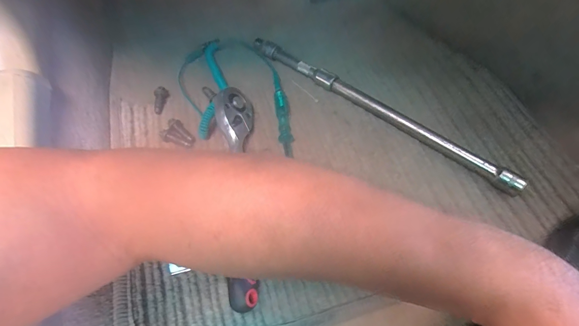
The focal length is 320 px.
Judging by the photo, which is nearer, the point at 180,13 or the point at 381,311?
the point at 381,311

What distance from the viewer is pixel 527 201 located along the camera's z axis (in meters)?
0.33

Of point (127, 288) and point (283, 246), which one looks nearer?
point (283, 246)

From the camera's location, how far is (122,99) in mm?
390

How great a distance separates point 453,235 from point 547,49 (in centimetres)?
33.5

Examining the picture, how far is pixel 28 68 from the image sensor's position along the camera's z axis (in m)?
0.28

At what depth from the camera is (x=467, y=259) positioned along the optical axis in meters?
0.15

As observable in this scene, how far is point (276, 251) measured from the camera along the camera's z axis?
173 mm

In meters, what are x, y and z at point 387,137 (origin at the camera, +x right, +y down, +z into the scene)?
(0.116, -0.030, 0.382)

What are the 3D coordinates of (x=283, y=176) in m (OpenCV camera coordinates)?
(-0.004, 0.008, 0.183)

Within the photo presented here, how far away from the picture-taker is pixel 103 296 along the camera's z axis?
0.827 feet

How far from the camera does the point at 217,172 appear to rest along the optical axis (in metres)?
0.18

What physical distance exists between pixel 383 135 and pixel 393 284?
0.812ft

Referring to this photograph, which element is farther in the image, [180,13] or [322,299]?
[180,13]

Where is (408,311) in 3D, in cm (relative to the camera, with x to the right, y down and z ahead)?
(10.9, 13.6, 29.7)

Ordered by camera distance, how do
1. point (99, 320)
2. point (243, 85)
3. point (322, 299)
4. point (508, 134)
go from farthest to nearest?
point (243, 85), point (508, 134), point (322, 299), point (99, 320)

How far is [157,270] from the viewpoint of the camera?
291 mm

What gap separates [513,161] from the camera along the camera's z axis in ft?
1.17

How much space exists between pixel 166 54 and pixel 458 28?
1.444 ft

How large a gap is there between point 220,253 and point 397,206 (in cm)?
10.0

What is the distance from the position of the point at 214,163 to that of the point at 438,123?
1.003 feet

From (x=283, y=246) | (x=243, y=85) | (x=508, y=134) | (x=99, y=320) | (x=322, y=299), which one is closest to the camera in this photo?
(x=283, y=246)

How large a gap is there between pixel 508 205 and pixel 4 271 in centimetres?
40.4
